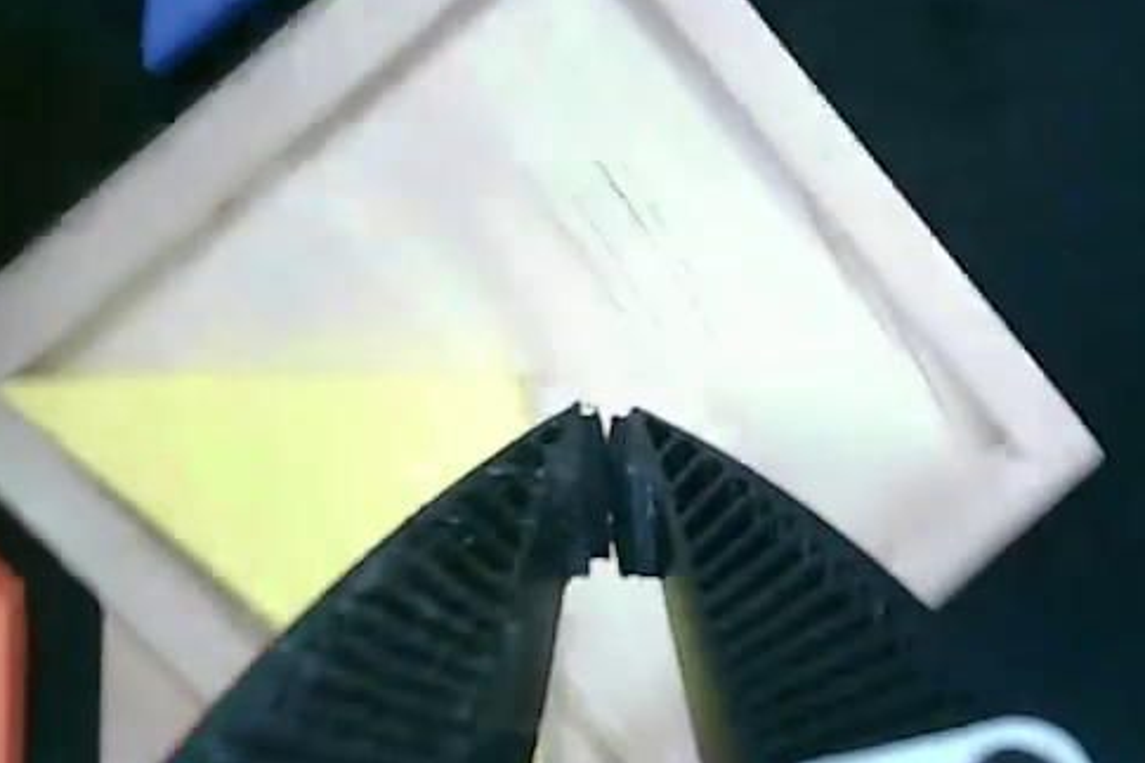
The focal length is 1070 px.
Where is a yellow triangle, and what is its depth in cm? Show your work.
Pixel: (275, 475)
Opposite edges: (265, 376), (265, 617)
Span in the image = 617 - 376 = 241 px
Actual span ≈ 3.6 cm
Depth = focal length × actual span / span in the image = 1070 × 3.6 / 241 = 16.0 cm
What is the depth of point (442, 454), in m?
0.162
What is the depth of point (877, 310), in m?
0.169
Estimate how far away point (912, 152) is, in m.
0.171
